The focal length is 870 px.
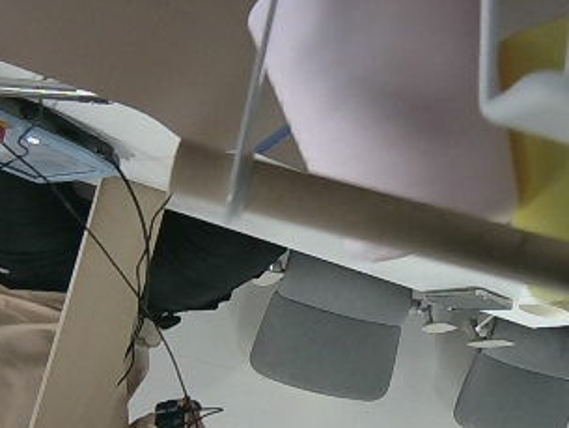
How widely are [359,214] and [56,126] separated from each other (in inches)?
37.19

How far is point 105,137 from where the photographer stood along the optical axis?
112.7 cm

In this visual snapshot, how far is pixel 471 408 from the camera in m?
2.747

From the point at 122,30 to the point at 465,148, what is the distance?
36.0 centimetres

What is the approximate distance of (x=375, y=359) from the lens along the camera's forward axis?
2713mm

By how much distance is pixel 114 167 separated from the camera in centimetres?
117.0

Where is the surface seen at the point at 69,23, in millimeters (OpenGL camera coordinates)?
(-133, 118, -570)

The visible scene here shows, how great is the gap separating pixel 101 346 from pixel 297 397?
1.598 m

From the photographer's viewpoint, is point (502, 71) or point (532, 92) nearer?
point (532, 92)

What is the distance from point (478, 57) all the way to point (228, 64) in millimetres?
329

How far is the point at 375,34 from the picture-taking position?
24.9 centimetres

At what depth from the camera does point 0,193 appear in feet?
4.764

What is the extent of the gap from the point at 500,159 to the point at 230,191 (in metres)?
0.096

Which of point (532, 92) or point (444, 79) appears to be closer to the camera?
point (532, 92)

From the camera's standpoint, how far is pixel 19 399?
1.629 m

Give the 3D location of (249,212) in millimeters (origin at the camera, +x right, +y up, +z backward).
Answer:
(-8, 0, -206)

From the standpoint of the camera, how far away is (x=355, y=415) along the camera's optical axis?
285.2 cm

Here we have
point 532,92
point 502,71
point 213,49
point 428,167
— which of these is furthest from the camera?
point 213,49

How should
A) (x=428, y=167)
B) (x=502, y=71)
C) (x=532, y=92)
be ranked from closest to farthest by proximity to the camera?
1. (x=532, y=92)
2. (x=428, y=167)
3. (x=502, y=71)

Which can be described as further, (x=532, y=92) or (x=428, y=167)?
(x=428, y=167)

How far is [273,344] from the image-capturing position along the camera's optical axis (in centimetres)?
264.5

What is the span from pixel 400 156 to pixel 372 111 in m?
0.015

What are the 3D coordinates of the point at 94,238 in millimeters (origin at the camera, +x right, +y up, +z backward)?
(-258, -34, -1211)
